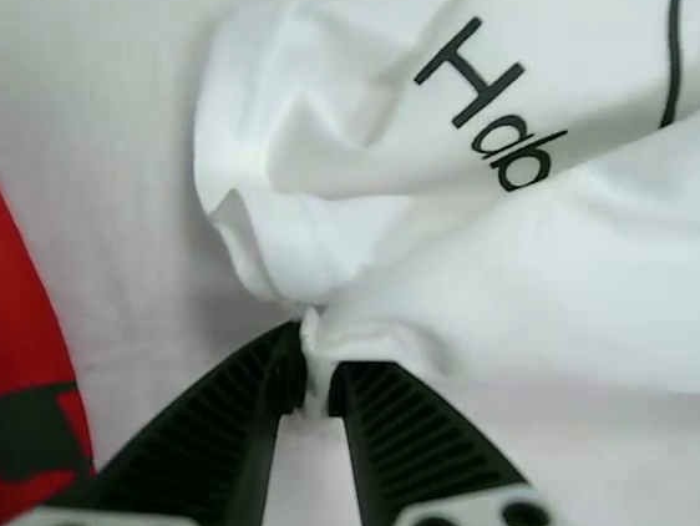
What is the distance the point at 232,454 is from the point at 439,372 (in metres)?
0.058

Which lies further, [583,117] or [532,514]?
[583,117]

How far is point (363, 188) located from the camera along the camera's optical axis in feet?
0.436

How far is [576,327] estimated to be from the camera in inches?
5.04

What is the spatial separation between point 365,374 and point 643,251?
66mm

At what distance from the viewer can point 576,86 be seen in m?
0.127

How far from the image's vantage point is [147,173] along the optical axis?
148mm

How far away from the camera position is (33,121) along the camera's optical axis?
15.1 cm

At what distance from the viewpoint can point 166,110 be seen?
0.145m

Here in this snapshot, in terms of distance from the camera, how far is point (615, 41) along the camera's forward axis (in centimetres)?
12.6

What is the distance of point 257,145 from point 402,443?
0.074m

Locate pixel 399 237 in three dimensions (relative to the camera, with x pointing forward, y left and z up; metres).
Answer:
(0.130, -0.011, 0.006)

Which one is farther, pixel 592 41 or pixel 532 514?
pixel 592 41

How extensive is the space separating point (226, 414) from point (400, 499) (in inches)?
1.36

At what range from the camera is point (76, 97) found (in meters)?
0.149

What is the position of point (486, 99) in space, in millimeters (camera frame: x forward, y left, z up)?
(128, -31, 37)

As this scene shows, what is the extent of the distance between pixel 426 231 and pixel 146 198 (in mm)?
75

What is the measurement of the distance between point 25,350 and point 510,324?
11.5cm

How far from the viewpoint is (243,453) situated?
9.1 cm

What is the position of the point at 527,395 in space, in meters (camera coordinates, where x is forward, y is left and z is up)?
(0.135, -0.042, -0.031)
